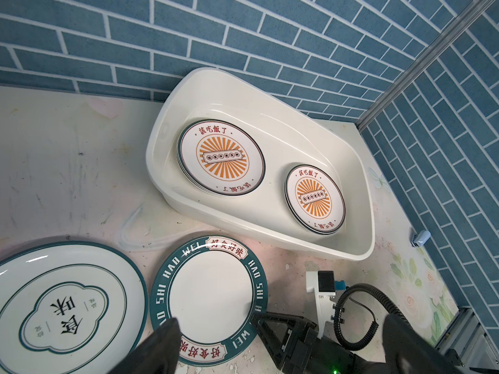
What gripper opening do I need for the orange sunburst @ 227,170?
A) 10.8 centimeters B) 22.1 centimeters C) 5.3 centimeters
A
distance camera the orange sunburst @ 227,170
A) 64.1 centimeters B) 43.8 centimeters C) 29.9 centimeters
B
